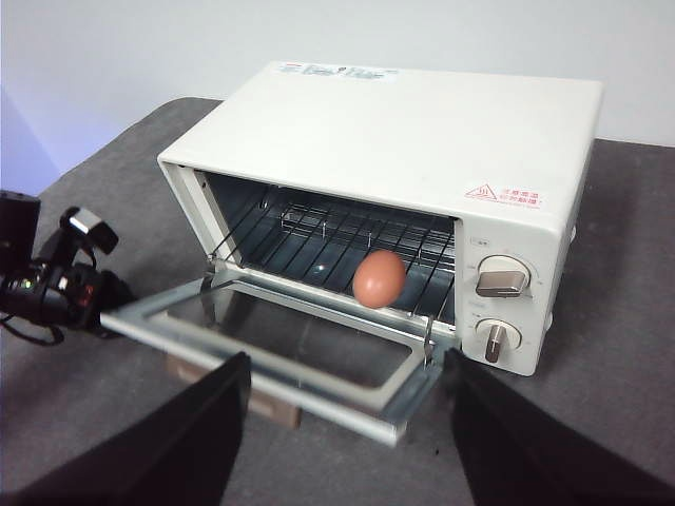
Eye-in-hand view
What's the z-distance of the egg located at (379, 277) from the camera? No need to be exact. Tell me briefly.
The depth is 425 millimeters.
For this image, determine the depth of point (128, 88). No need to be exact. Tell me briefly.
Around 1000 millimeters.
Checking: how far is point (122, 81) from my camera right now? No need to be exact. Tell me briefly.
It's 993 millimeters away.
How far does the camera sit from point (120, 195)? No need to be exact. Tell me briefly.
It's 768 millimeters away.
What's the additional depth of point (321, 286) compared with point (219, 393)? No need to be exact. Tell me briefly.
Roughly 391 millimeters farther from the camera.
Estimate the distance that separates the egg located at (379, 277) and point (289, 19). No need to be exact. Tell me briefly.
That's roughly 525 millimeters.
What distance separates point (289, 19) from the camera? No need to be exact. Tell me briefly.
Estimated at 755 millimeters.
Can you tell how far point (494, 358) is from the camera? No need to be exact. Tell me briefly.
About 392 millimeters from the camera.
